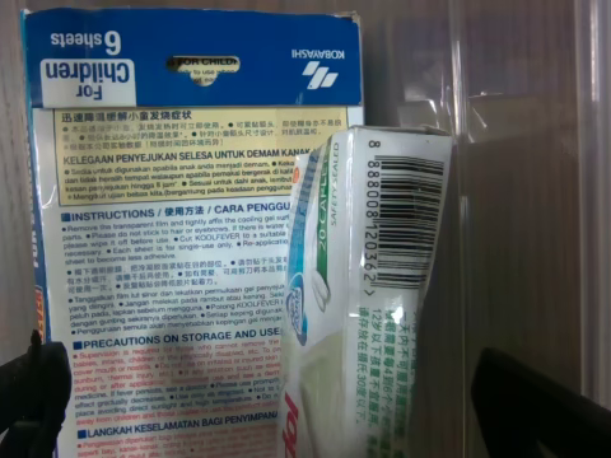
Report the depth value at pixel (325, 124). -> ~12.7 centimetres
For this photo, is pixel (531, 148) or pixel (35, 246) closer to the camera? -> Pixel (35, 246)
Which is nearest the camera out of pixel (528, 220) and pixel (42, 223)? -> Pixel (42, 223)
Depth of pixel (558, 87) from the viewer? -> ~18.7 centimetres
